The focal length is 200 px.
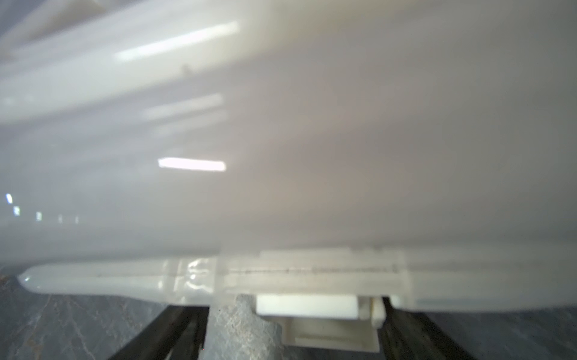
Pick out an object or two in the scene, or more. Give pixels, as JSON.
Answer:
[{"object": "white latch", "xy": [312, 307]}]

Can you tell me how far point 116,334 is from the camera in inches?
5.88

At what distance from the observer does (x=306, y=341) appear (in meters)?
0.113

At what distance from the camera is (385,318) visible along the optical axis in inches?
3.30

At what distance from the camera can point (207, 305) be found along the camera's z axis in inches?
3.79

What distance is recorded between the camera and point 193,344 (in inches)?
3.33

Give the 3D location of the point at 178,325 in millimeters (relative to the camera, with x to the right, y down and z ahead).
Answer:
(-41, 51, 74)

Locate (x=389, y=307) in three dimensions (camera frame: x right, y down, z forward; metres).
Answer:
(0.042, 0.051, 0.084)

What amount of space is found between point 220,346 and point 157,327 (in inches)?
3.19

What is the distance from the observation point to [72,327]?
162 millimetres

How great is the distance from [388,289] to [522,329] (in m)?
0.058

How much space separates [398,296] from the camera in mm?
113

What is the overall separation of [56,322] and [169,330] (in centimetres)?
19.2

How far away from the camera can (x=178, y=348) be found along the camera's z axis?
0.262 feet
